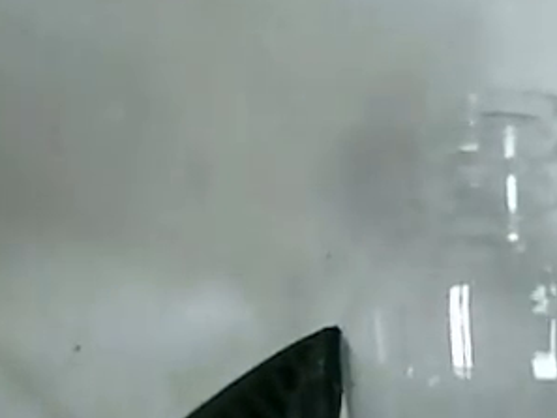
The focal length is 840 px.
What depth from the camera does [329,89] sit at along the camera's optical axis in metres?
0.128

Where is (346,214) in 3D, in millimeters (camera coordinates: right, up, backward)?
(11, -1, -134)

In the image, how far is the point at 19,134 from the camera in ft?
0.455

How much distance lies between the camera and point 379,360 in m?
0.136

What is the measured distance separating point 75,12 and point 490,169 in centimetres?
6.5

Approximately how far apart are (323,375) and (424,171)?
0.035m

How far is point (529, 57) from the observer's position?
12.1 centimetres

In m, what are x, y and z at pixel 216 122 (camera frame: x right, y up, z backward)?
(-0.009, 0.013, -0.133)

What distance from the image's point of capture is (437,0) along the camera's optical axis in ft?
0.397

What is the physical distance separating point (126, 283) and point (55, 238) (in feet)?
0.043

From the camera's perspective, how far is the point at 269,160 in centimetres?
13.3

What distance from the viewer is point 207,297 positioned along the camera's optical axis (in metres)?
0.143

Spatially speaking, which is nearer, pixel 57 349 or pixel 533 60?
pixel 533 60

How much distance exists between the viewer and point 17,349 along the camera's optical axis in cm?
15.2

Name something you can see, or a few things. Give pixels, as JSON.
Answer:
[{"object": "clear bottle", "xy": [501, 368]}]
